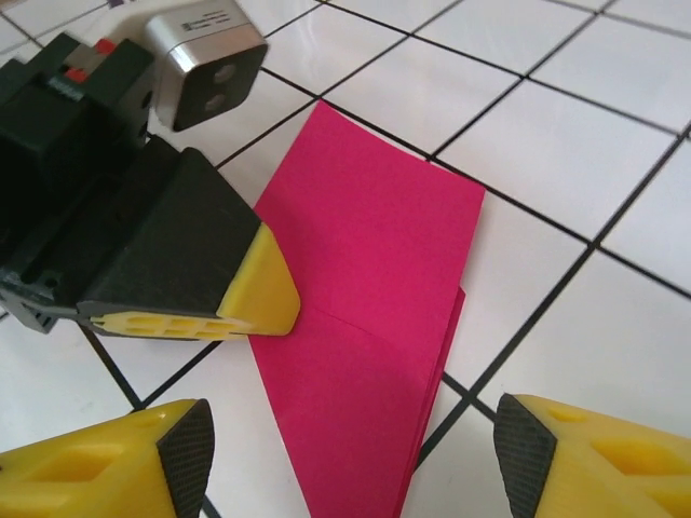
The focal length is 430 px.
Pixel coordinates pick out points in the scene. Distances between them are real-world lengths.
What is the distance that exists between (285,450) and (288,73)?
0.265 m

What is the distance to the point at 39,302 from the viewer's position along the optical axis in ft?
0.367

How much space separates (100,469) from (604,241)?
0.721 ft

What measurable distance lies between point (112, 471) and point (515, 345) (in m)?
0.160

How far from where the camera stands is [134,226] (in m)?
0.125

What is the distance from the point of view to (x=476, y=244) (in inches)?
8.41

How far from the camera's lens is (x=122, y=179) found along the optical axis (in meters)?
0.129

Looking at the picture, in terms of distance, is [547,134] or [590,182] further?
[547,134]

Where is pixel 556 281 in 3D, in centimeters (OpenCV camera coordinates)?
(9.8, 0.8, 19.7)

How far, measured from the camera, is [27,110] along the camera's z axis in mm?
96

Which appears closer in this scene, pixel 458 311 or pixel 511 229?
pixel 458 311

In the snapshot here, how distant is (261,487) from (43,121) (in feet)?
0.460

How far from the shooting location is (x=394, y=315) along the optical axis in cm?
19.2

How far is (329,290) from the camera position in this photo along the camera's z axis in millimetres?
199

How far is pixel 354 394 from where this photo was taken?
173 millimetres

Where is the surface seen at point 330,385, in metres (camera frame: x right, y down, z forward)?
(-0.006, 0.050, 0.175)

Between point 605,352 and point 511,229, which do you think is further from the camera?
point 511,229
